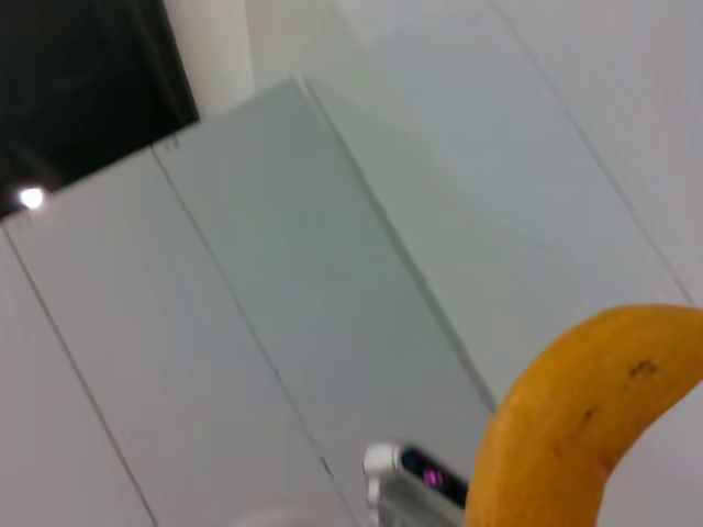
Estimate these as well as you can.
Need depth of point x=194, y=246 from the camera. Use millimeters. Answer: approx. 1438 millimeters
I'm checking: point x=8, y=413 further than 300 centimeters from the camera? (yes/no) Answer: no
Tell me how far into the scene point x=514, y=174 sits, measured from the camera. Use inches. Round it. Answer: approx. 30 inches
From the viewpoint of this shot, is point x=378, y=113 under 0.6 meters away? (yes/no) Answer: no
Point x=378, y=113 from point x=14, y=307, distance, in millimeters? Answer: approx. 898 millimeters
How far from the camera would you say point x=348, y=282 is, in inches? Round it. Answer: approx. 55 inches
